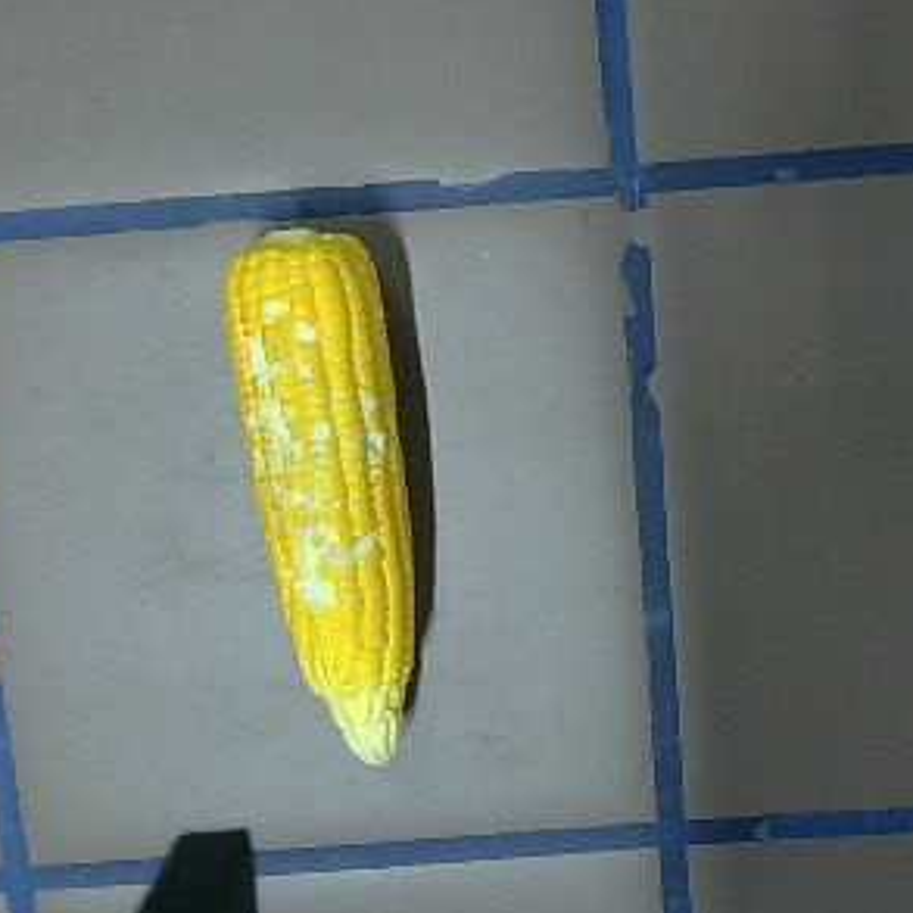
length the corn at (x=303, y=306) please
Measure in centimetres. Reply in plain English.
I make the corn at (x=303, y=306) about 18 cm.
Does the corn at (x=303, y=306) stretch wider than 7.7 cm? Reply YES or NO.
NO
